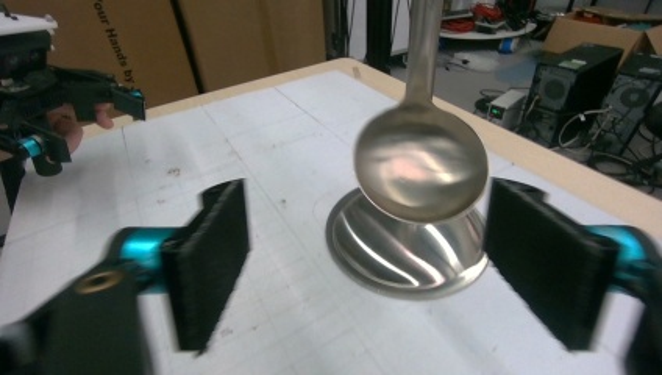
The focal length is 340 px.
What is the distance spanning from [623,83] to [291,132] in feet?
4.85

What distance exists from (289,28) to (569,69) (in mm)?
1370

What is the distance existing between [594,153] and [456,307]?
62.04 inches

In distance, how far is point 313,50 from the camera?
2.04m

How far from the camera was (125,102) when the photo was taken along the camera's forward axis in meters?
0.36

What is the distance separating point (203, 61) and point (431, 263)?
6.036ft

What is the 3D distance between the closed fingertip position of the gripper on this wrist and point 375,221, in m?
0.20

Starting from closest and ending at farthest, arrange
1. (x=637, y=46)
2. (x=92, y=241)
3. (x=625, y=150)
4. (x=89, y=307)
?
(x=89, y=307), (x=92, y=241), (x=625, y=150), (x=637, y=46)

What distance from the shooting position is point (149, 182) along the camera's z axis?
0.40 metres

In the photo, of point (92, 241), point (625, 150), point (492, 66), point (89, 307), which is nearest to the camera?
point (89, 307)

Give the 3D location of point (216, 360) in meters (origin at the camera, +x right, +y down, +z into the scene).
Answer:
(-0.078, 0.118, 0.230)

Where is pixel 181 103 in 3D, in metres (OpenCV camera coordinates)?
(-0.274, -0.153, 0.623)

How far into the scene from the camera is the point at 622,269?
6.4 centimetres

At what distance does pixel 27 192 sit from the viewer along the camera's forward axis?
39.9 centimetres

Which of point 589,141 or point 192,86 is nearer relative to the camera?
point 589,141

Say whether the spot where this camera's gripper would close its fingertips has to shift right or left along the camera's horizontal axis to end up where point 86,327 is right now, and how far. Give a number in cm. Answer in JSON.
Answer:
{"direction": "left", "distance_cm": 4.4}

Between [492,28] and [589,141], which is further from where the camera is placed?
[492,28]

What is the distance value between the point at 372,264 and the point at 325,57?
2.02 meters

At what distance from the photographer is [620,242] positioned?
0.222 ft

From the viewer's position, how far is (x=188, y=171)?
1.360 ft

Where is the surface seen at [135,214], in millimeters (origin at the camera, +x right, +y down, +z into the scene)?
(-206, 29, 356)

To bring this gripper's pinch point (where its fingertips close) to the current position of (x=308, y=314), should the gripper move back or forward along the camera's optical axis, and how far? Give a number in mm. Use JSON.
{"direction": "forward", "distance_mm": 140}

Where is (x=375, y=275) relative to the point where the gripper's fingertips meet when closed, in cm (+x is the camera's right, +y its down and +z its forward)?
(2.7, 6.4, 15.7)

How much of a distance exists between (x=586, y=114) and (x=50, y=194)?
5.709 ft

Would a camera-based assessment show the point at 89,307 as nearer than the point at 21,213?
Yes

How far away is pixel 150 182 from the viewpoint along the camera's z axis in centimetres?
40.2

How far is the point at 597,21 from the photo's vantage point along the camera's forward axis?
2.12 m
